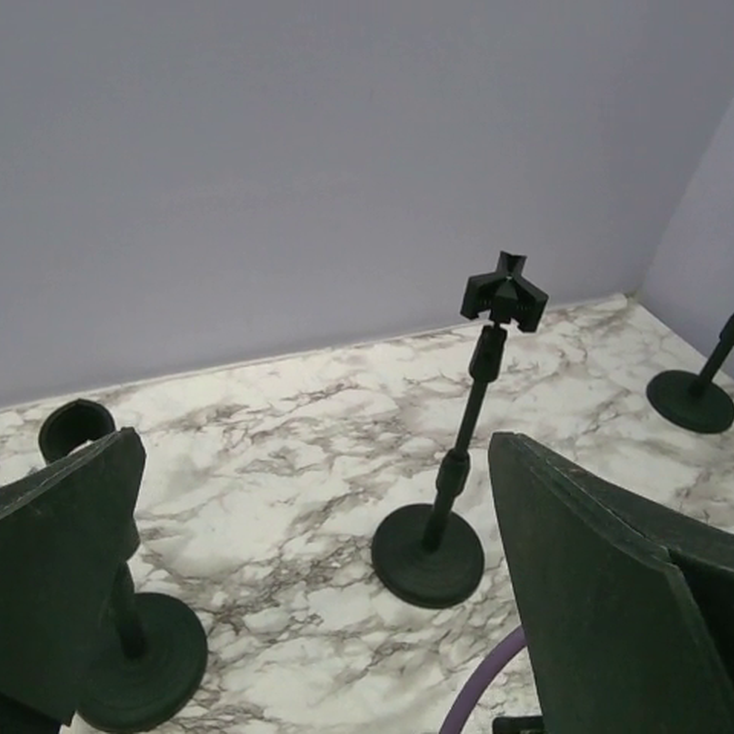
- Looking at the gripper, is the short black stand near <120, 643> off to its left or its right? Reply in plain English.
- For alignment with the short black stand near <120, 643>, the direction of travel is left.
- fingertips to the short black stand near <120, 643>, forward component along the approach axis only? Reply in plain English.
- Counting only the direction the gripper points, the short black stand near <120, 643> is ahead of the jaw tips by 6.0 centimetres.
